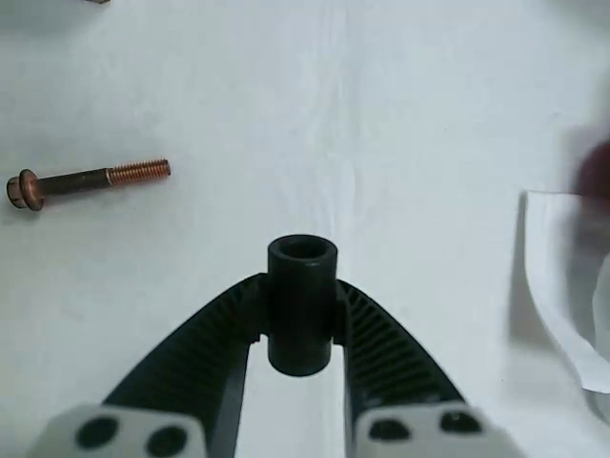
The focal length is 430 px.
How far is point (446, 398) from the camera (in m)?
0.085
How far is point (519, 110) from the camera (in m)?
0.245
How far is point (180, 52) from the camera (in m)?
0.225
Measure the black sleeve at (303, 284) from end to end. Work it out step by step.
Real size ~ 4.2 cm
Edge pixels: (303, 235), (303, 376)
Size in pixels = 376 - 235 = 141 px
